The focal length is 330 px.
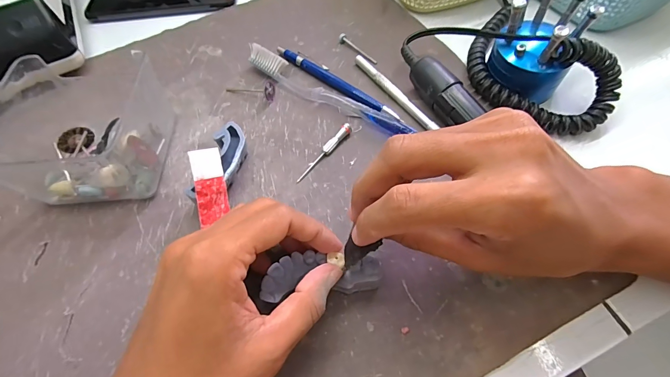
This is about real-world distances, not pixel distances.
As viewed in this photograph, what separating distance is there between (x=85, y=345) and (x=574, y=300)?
292 mm

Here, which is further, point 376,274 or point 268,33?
point 268,33

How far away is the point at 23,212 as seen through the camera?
0.245 meters

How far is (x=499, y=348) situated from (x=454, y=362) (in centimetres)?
2.7

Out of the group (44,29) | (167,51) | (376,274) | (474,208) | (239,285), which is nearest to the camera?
(474,208)

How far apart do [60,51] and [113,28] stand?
0.089m

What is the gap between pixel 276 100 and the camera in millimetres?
288

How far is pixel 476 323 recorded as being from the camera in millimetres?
194

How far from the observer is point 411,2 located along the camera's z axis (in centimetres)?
32.9

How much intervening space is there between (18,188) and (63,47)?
0.138 m

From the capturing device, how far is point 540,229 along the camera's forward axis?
0.126 m

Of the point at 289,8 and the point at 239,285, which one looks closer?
the point at 239,285

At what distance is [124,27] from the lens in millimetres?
354

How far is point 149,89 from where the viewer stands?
0.240m

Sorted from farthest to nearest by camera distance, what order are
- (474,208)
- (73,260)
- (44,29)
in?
1. (44,29)
2. (73,260)
3. (474,208)

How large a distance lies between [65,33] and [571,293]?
1.431ft

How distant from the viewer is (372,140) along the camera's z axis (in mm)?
262

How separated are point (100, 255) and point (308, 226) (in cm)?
15.4

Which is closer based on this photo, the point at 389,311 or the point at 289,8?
the point at 389,311

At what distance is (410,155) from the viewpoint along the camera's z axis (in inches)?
5.62

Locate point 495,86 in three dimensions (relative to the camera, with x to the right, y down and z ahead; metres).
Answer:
(0.127, -0.080, 0.262)

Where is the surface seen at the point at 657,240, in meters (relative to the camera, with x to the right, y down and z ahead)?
(0.156, 0.025, 0.161)

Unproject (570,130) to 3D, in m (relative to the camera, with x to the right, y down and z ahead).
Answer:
(0.180, -0.044, 0.254)
